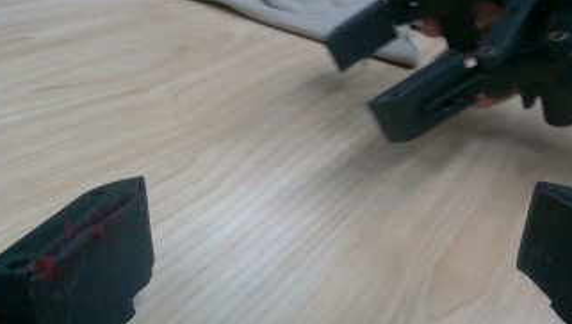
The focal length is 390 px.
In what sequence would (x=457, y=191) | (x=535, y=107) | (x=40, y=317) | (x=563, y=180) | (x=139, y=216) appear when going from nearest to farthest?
(x=40, y=317), (x=139, y=216), (x=457, y=191), (x=563, y=180), (x=535, y=107)

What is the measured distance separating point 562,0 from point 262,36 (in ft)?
0.673

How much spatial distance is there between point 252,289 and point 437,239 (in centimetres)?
9.2

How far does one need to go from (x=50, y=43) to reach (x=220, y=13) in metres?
0.128

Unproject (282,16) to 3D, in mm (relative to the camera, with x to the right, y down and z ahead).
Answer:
(-3, -120, 327)

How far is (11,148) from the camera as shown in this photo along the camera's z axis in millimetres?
184

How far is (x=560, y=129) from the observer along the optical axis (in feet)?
0.898

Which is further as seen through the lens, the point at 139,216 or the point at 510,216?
the point at 510,216

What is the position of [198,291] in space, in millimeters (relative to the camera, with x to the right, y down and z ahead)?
(-33, 49, 144)

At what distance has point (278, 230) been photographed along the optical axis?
0.560 ft

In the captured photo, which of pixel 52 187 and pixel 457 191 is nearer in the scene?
pixel 52 187

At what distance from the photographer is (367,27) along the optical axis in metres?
0.224

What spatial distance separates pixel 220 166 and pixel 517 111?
227mm

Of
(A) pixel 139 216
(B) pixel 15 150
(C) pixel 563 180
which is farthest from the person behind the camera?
(C) pixel 563 180

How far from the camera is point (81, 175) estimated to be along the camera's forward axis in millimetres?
178

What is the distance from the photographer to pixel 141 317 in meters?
0.134

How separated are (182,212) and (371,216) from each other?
8.8 centimetres

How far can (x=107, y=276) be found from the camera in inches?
2.76

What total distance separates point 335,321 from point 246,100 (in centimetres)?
14.5

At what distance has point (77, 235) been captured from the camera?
0.064 m

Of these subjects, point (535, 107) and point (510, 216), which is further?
point (535, 107)

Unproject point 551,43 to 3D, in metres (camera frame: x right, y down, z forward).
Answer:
(0.095, -0.042, 0.136)

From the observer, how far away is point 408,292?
0.156 m
